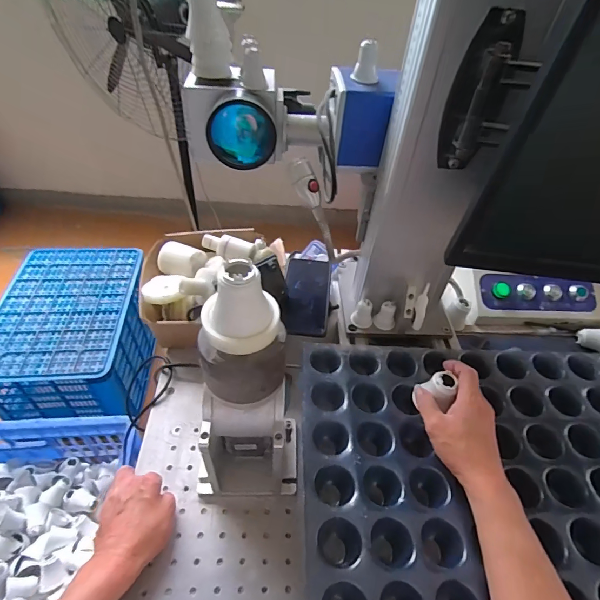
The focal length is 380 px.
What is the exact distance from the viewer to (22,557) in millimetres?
776

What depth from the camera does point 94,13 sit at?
1.197 metres

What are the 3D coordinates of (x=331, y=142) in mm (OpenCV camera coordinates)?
(39, -193, 464)

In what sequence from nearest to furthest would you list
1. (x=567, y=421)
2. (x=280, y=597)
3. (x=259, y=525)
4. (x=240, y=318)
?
(x=240, y=318)
(x=280, y=597)
(x=259, y=525)
(x=567, y=421)

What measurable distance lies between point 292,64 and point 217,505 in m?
1.143

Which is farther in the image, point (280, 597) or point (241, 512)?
point (241, 512)

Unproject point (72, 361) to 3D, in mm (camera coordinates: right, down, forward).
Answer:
(-679, 185, 1131)

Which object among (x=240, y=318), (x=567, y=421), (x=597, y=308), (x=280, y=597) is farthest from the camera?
(x=597, y=308)

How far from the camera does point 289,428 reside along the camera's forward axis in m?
0.512

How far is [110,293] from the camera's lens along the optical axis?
1.348m

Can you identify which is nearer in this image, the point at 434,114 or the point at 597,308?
the point at 434,114

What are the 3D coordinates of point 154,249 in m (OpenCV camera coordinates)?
(-0.257, -0.089, 0.669)

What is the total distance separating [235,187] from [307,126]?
4.109ft

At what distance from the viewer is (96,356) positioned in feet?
3.805

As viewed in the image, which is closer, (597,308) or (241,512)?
(241,512)

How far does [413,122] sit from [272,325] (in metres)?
0.269

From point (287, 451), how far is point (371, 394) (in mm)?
132

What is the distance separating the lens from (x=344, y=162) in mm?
512

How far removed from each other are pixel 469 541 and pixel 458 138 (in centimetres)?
41.9

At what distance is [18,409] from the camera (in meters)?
1.274

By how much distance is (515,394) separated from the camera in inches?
20.24

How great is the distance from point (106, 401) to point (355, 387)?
105.0 cm

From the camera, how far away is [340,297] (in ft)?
2.119
